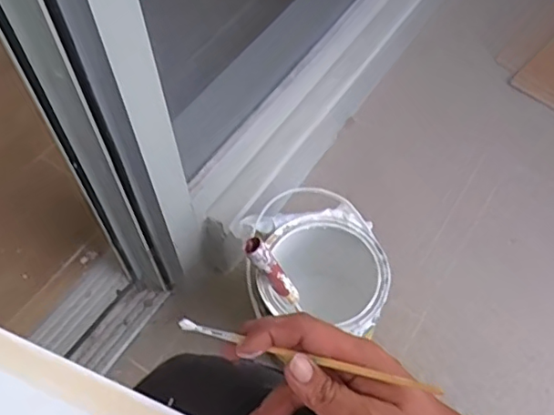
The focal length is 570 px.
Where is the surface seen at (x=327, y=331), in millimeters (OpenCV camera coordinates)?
(32, 78, 355)

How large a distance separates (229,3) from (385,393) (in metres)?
1.447

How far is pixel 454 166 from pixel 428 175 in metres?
0.051

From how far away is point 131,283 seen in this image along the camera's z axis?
0.899 metres

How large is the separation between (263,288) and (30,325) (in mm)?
378

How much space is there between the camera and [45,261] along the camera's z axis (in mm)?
918

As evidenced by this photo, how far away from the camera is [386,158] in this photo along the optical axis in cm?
102.3

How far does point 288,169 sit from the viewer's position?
3.513ft

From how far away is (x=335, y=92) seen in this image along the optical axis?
1.009m

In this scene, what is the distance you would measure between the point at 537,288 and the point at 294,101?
1.633ft

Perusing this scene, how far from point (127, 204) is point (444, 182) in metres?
0.564

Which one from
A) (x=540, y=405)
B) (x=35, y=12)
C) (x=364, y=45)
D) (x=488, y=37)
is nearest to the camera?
(x=35, y=12)

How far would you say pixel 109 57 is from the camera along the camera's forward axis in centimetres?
51.4

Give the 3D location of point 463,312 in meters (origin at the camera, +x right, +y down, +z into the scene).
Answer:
(0.296, 0.167, 0.901)

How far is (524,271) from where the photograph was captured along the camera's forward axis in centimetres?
93.7

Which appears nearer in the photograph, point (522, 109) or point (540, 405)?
point (540, 405)

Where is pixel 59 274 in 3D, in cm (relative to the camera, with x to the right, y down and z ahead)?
(-34.3, 10.6, 89.7)

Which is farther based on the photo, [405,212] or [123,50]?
[405,212]

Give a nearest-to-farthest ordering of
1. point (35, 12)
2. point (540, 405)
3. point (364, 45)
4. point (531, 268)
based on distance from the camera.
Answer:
point (35, 12), point (540, 405), point (531, 268), point (364, 45)

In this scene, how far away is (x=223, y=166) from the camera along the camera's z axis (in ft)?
2.736

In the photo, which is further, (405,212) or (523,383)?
(405,212)

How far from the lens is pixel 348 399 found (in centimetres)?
33.5

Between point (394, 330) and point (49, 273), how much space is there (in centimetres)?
55.0
